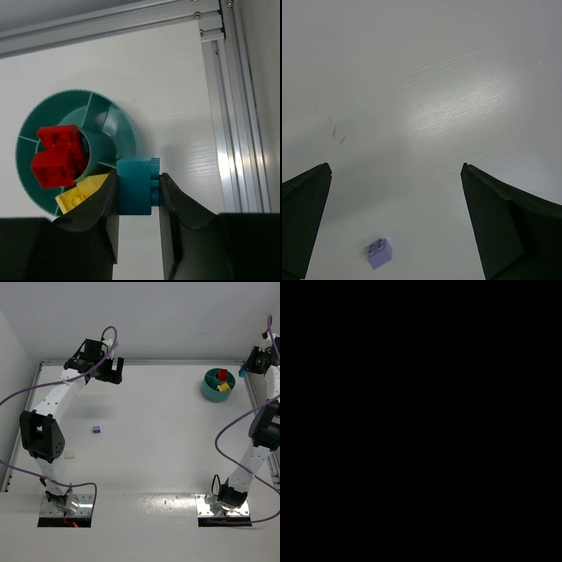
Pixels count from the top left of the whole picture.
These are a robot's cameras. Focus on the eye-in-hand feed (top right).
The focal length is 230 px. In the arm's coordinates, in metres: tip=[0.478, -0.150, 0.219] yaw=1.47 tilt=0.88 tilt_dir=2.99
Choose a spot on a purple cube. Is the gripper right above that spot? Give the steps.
Purple cube: at (379, 253)
Going straight down, the gripper lands at: (393, 153)
Offset right in the picture ≈ -0.022 m
Offset up in the picture ≈ -0.144 m
Picture right, in the arm's axes = (cos(yaw), sin(yaw)) = (cos(1.47), sin(1.47)) = (0.101, 0.995)
Picture up, in the arm's axes = (-sin(yaw), cos(yaw)) = (-0.995, 0.101)
Move = offset right × picture right + offset up × picture up = -0.022 × (0.101, 0.995) + (-0.144) × (-0.995, 0.101) = (0.141, -0.036) m
New position = tip + move = (0.478, -0.150) + (0.141, -0.036) = (0.619, -0.186) m
Length of the move = √(0.141² + (-0.036)²) = 0.146 m
Lined up (within 0.02 m)? 0.146 ≥ 0.02, so no
